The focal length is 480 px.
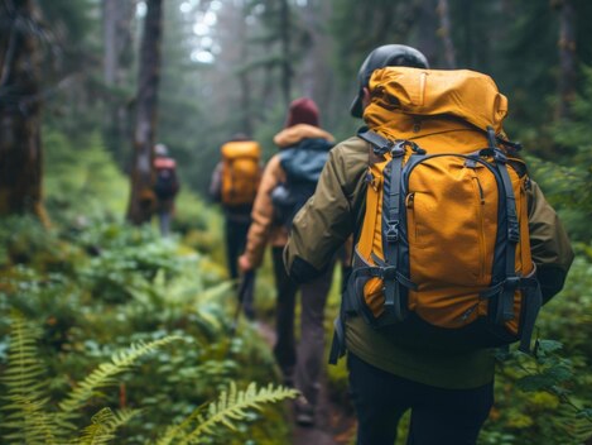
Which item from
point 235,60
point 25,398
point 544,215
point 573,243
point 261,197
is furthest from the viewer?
point 235,60

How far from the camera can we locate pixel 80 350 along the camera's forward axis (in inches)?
163

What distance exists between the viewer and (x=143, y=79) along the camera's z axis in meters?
8.64

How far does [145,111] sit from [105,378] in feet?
22.1

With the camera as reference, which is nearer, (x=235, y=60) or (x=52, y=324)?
(x=52, y=324)

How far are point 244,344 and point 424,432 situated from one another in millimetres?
2847

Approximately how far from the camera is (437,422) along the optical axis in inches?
85.2

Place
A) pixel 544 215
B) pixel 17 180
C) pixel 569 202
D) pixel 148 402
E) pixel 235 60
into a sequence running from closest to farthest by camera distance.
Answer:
pixel 544 215, pixel 569 202, pixel 148 402, pixel 17 180, pixel 235 60

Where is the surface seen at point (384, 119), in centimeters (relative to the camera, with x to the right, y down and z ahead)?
(40, -47, 218)

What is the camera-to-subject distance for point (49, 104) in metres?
13.6

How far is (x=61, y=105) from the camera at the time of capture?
12.3 m

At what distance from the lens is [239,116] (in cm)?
2509

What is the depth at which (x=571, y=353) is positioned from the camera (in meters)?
3.83

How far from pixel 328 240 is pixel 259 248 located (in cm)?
200

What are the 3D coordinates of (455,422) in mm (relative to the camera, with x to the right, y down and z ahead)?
(712, 897, 2161)

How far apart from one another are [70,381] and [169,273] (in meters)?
3.11

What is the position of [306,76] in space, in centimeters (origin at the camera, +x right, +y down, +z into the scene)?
(38, -557, 1827)

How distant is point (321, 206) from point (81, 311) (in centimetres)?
351

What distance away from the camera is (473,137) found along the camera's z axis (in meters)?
2.04

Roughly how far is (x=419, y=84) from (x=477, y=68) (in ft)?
48.0

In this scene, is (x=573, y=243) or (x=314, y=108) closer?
(x=314, y=108)

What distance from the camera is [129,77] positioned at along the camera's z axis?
897 inches

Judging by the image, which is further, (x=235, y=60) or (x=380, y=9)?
(x=235, y=60)
